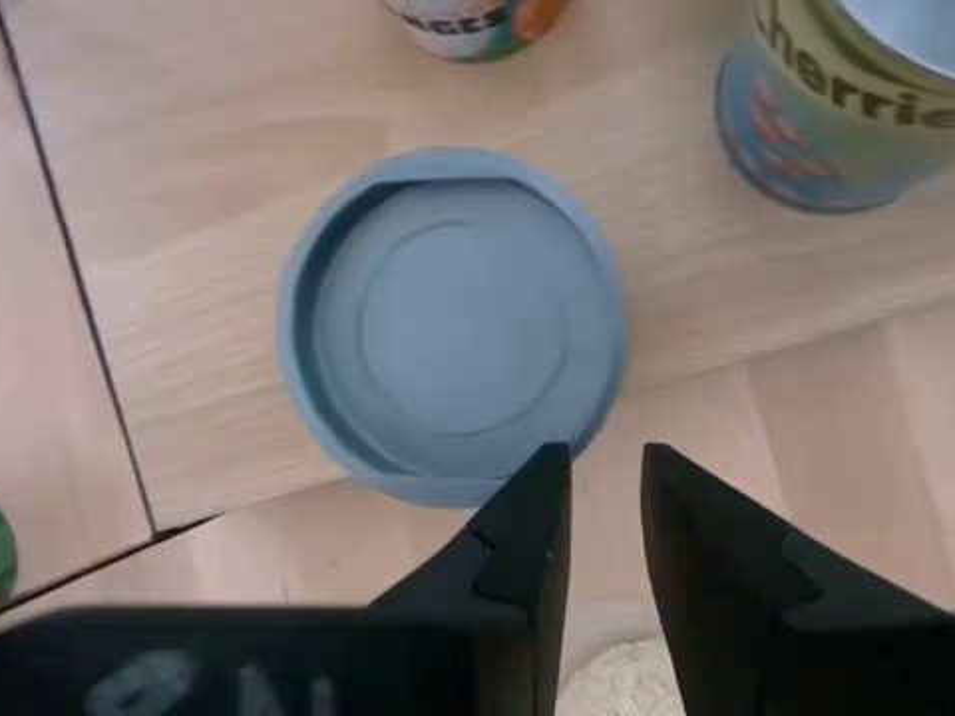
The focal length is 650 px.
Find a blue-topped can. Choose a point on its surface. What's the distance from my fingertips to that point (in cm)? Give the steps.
Where the fingertips would meet: pixel (604, 468), depth ≈ 10.9 cm
Blue-topped can: pixel (454, 329), depth ≈ 12.1 cm
Ahead = object depth − fingertip depth = 12.1 − 10.9 = 1.2 cm
Right of the fingertips ≈ -2.7 cm
Down from the fingertips ≈ -2.4 cm
Total distance = √(ahead² + right² + down²) = √(1.2² + (-2.7)² + (-2.4)²) = 3.8 cm
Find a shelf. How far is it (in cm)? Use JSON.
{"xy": [148, 261], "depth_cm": 21.8}
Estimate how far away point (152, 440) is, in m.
0.219
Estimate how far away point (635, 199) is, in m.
0.196
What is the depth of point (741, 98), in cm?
16.1
